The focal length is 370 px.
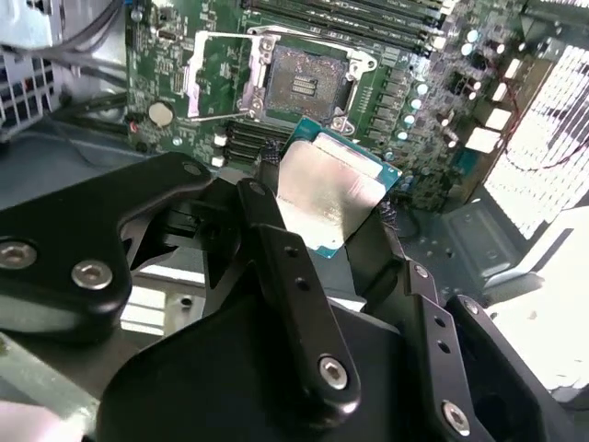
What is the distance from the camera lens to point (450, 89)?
0.295 m

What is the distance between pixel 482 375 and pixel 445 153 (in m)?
0.268

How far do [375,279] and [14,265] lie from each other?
0.105 m

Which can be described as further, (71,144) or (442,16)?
(71,144)

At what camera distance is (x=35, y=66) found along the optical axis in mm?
278

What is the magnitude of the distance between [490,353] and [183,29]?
0.288 m

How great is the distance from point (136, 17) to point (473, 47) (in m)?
0.256

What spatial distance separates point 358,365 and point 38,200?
0.071 metres

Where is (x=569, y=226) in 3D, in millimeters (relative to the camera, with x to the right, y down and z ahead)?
(160, 5, 209)

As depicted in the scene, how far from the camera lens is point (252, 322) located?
0.073 m

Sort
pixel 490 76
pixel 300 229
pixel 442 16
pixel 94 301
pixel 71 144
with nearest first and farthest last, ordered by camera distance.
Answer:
pixel 94 301
pixel 300 229
pixel 442 16
pixel 490 76
pixel 71 144

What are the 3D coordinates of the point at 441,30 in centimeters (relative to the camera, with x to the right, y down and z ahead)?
(10.7, -13.5, 26.0)

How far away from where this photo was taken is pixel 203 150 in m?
0.332

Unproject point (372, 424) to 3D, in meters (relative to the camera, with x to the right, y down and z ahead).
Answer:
(0.014, 0.036, 0.064)

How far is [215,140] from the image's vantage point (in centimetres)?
30.7

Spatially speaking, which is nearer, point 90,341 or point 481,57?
point 90,341

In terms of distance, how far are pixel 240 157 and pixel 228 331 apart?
276 mm

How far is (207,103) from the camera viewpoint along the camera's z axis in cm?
30.8

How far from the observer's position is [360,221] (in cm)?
15.3

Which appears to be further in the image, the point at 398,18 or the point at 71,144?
the point at 71,144

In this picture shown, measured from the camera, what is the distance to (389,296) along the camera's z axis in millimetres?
115

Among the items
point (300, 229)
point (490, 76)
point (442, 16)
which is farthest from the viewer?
point (490, 76)

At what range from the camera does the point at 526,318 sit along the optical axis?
236 millimetres
